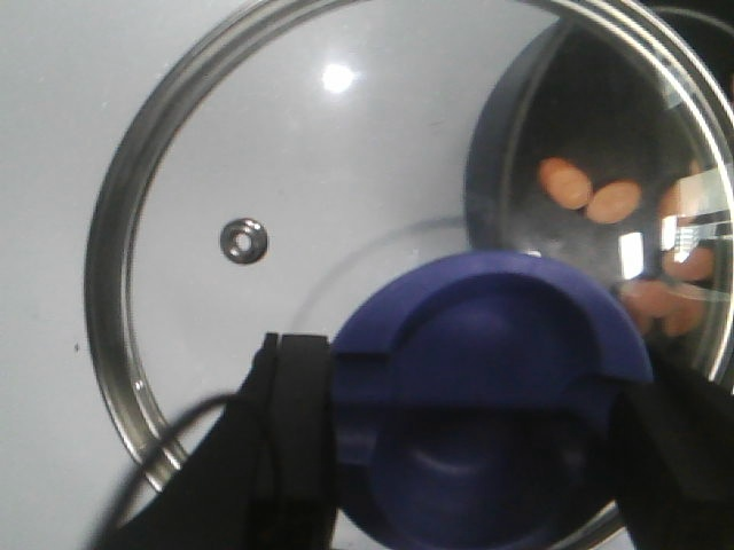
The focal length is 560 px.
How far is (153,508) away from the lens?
0.067 metres

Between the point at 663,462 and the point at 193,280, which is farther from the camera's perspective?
the point at 193,280

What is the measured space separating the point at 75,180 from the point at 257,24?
16.5 cm

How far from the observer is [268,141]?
0.841 ft

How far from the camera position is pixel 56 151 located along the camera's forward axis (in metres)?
0.256

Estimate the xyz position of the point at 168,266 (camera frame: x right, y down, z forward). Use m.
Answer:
(-0.093, 0.008, 0.264)

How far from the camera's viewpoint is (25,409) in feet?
0.891

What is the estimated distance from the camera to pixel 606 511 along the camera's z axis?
10.4cm

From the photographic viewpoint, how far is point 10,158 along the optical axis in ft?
0.838

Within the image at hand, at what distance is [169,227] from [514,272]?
20.3 centimetres

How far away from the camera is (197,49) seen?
0.133 m

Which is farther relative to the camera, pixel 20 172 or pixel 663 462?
pixel 20 172

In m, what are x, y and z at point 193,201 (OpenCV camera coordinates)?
(-0.080, -0.022, 0.259)

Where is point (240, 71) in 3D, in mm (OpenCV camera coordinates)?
(-57, -80, 252)

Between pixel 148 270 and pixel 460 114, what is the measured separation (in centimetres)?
16.2

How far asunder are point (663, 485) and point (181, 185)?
23.1 cm

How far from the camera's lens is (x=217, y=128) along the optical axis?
255 millimetres

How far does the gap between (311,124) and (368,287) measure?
0.080 metres

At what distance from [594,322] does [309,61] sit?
0.196 m

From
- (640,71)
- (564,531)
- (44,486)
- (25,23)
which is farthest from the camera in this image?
(44,486)

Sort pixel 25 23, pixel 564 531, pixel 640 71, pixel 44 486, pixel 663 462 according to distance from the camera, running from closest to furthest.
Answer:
pixel 663 462, pixel 564 531, pixel 640 71, pixel 25 23, pixel 44 486

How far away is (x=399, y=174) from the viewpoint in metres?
0.260

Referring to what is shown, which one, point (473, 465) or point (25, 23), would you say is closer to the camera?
point (473, 465)
